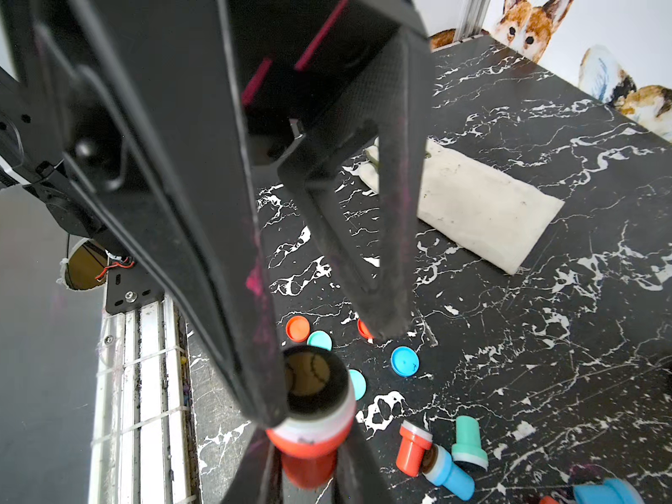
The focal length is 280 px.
### Is the loose red cap located at (297, 328) nearer the camera than the spot at (484, 236) is?
Yes

### Depth-wise, which is further back, the red stamp located at (312, 432) or the spot at (100, 433)?
spot at (100, 433)

### Distance from camera to the spot at (465, 68) minus distance to the spot at (64, 301): what is it? I need it in inches. Just the number.
9.6

